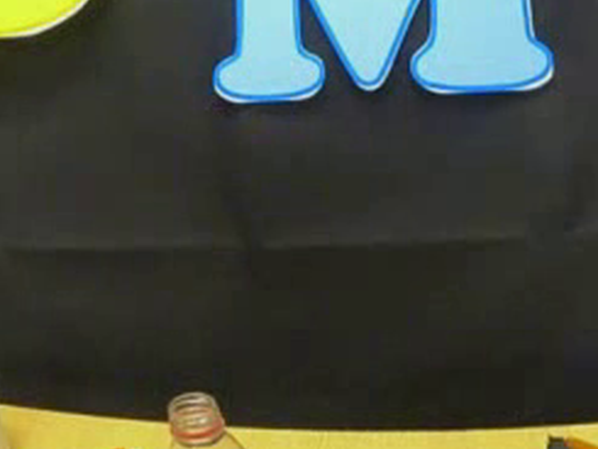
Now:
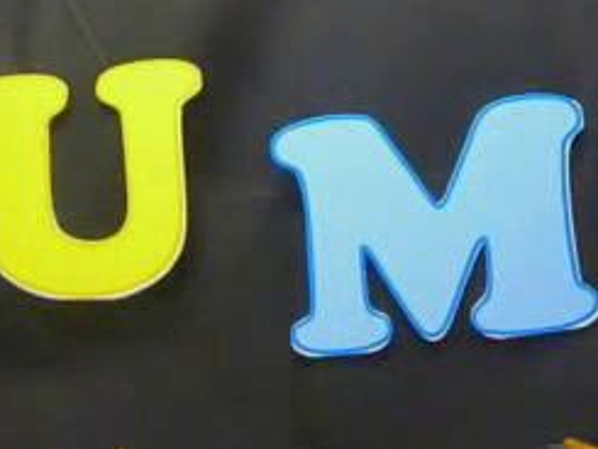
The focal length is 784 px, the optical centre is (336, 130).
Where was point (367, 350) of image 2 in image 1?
[296, 97]
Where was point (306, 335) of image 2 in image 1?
[230, 78]
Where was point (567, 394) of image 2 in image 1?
[512, 163]
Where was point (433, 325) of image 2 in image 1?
[369, 72]
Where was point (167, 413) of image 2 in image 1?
[78, 170]
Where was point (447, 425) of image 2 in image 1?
[380, 191]
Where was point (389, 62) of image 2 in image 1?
out of view
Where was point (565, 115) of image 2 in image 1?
out of view
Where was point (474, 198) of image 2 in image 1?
out of view
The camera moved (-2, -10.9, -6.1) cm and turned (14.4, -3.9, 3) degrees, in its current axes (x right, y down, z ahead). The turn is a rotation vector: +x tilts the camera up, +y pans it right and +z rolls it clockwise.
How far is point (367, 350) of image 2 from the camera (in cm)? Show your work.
In image 1: (296, 97)
Lens distortion: too large to triangulate
Depth by eye ≈ 80.0 cm
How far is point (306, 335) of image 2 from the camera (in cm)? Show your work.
In image 1: (230, 78)
Lens distortion: too large to triangulate
Depth by eye ≈ 80.9 cm
